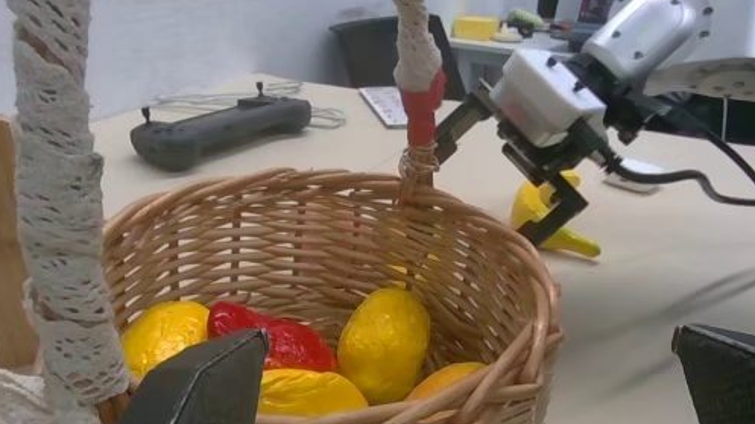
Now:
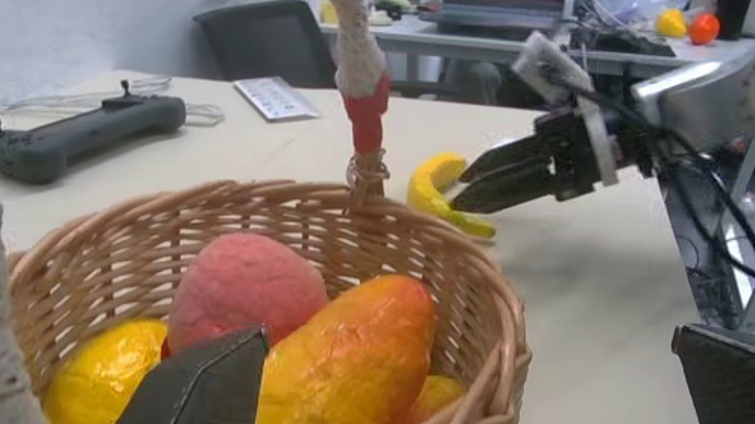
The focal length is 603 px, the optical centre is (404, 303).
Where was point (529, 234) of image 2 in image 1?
[632, 254]
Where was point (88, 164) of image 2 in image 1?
[218, 157]
